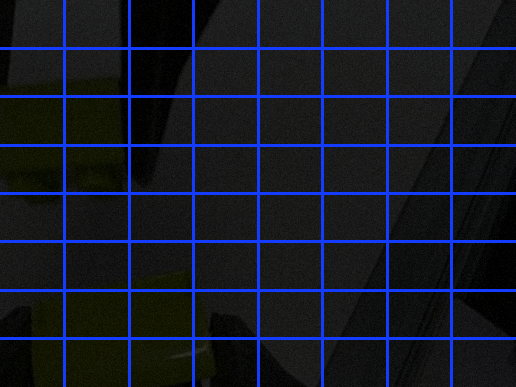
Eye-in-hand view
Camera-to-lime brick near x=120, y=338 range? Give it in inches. 4.9 inches
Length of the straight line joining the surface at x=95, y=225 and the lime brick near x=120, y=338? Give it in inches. 10.6 inches
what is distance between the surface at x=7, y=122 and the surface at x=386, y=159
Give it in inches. 14.5 inches
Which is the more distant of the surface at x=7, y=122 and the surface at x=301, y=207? The surface at x=301, y=207
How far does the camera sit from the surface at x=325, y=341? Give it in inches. 16.0 inches
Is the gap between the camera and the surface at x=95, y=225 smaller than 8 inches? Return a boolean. False
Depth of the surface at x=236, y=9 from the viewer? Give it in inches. 20.2 inches
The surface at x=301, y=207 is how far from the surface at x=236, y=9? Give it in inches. 6.1 inches
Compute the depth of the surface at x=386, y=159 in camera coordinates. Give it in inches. 19.6 inches
